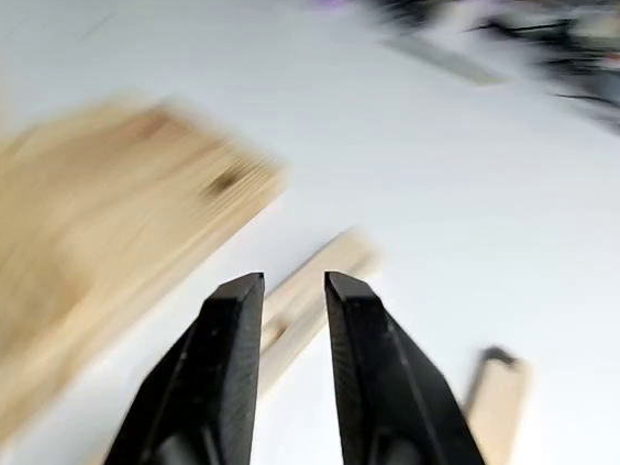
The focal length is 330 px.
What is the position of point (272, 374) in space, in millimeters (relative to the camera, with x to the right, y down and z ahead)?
(-19, 71, 161)

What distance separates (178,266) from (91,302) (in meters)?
0.05

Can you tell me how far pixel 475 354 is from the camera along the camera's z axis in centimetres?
19.8

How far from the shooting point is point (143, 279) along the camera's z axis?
0.17m

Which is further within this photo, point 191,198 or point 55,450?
point 191,198

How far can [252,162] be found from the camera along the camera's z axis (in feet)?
0.89

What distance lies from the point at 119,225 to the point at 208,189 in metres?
0.06

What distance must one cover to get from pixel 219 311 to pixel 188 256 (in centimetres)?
14.1

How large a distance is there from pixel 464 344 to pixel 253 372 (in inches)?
6.57

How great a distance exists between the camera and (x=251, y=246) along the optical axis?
23.7cm

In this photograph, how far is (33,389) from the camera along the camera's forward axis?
13.9 centimetres

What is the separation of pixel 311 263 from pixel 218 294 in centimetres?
14.0

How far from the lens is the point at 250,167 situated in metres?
0.27

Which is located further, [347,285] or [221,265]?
[221,265]

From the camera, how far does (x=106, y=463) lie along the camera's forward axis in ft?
0.17

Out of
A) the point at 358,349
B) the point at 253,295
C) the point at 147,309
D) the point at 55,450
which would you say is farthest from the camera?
the point at 147,309

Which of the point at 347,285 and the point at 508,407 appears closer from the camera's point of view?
the point at 347,285

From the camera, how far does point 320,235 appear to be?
25.9cm

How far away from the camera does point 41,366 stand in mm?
139

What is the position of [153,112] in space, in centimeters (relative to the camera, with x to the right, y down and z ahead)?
(-13.5, -10.2, 29.7)

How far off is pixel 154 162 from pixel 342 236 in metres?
0.15

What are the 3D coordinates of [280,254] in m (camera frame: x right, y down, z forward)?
(-0.021, 0.016, 0.237)

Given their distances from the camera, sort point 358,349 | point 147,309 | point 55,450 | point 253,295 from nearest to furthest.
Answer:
point 358,349 < point 253,295 < point 55,450 < point 147,309
